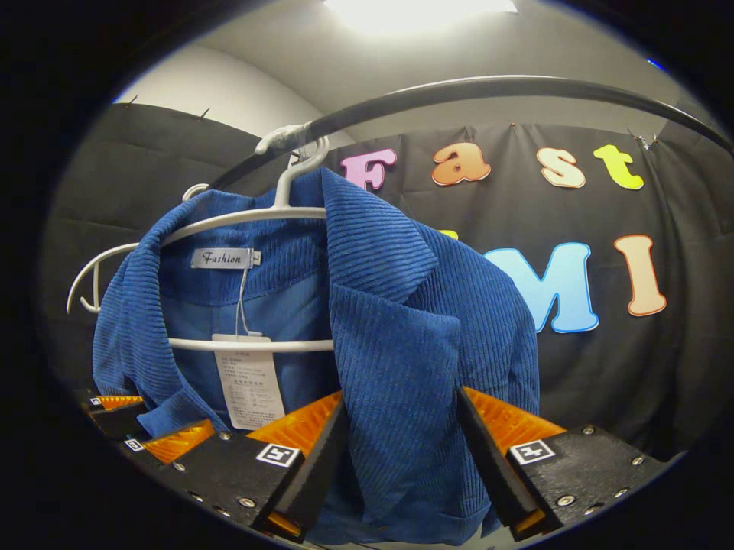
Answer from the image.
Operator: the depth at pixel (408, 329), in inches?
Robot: 4.9 in
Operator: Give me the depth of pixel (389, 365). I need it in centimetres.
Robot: 12.3 cm
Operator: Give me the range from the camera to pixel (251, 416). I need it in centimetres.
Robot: 14.2 cm
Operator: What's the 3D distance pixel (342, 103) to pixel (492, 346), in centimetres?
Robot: 270.8 cm
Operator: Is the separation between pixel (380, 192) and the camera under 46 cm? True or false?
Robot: false
